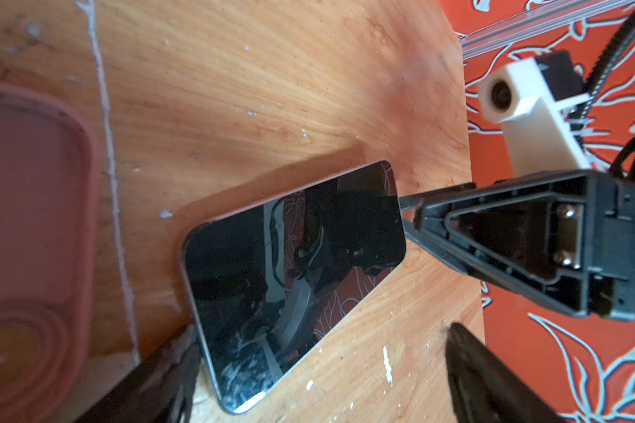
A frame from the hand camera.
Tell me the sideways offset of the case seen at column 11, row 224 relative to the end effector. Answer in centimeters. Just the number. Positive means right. -7.5
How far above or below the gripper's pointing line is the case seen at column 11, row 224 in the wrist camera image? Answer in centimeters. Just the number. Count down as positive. -5.0
